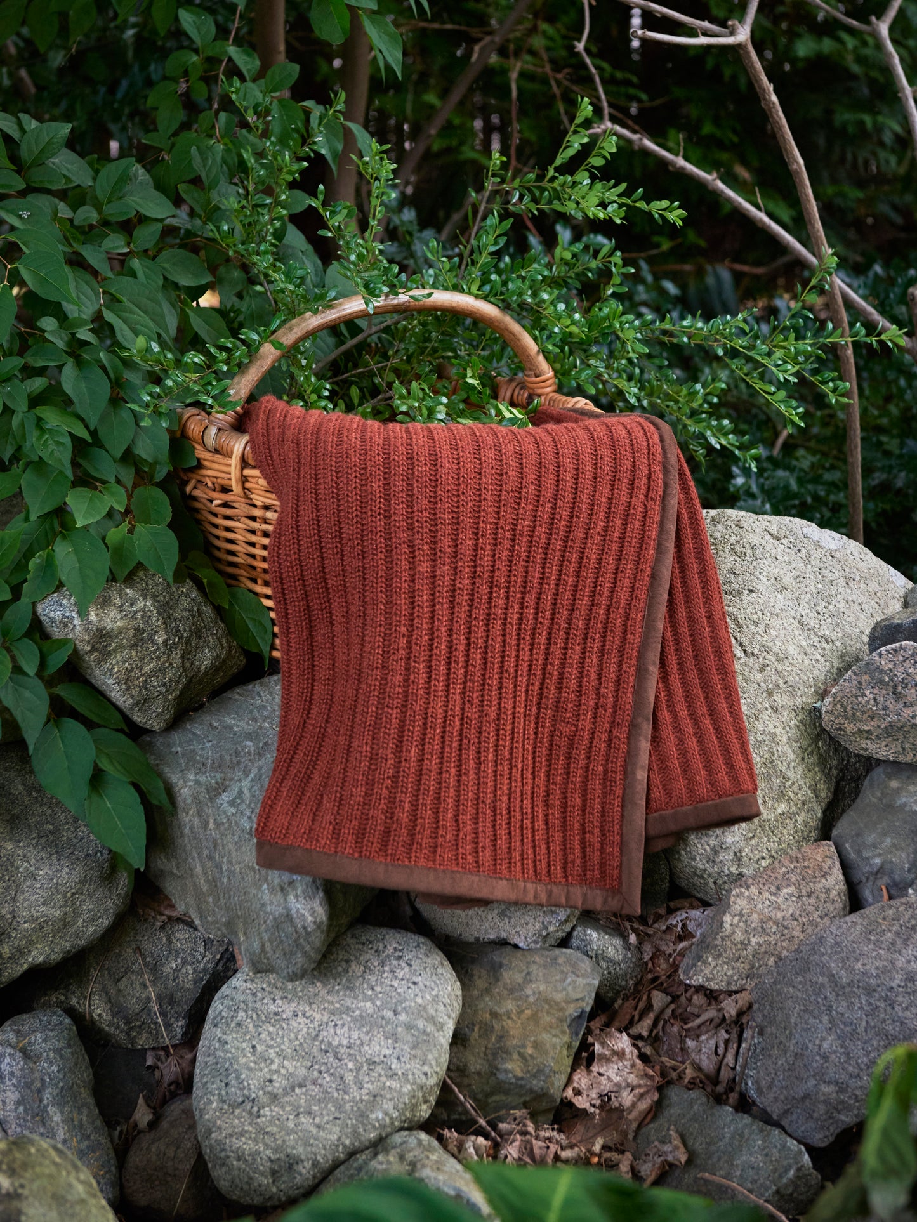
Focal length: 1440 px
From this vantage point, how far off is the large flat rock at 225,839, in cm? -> 160.1 cm.
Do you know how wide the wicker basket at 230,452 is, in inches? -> 17.0 in.
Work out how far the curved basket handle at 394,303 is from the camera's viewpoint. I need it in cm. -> 167.9 cm.
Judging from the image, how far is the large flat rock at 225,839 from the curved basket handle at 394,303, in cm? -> 64.4 cm.
